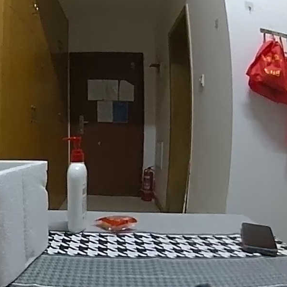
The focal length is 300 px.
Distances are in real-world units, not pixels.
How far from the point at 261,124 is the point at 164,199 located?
6.415 feet

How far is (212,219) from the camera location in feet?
2.423

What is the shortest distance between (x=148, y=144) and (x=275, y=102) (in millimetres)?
2754

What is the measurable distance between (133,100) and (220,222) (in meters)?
3.530

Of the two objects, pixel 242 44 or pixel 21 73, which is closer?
pixel 242 44

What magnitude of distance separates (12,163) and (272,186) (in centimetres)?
149.4

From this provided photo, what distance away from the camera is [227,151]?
1621mm

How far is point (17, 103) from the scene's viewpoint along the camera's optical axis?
182.4 centimetres

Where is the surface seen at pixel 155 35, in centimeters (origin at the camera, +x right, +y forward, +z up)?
(23.3, 402.2, 153.7)

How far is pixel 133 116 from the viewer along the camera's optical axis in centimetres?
415.1

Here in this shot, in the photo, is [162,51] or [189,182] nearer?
[189,182]

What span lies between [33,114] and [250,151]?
1.614 metres

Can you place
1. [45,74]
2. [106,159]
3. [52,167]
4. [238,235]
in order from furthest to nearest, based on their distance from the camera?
1. [106,159]
2. [52,167]
3. [45,74]
4. [238,235]

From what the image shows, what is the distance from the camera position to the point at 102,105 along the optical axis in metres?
4.100

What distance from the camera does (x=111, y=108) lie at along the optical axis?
13.495 feet

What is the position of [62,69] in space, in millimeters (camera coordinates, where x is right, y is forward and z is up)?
(-968, 3540, 954)

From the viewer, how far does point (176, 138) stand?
308.0 cm

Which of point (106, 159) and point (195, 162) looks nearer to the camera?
point (195, 162)

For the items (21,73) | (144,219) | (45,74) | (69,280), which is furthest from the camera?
(45,74)

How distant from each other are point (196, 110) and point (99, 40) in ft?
7.933

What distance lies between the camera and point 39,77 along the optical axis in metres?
2.417

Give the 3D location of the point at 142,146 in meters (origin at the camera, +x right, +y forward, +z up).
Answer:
(-0.020, 4.180, -0.034)

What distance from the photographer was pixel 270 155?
5.173 ft
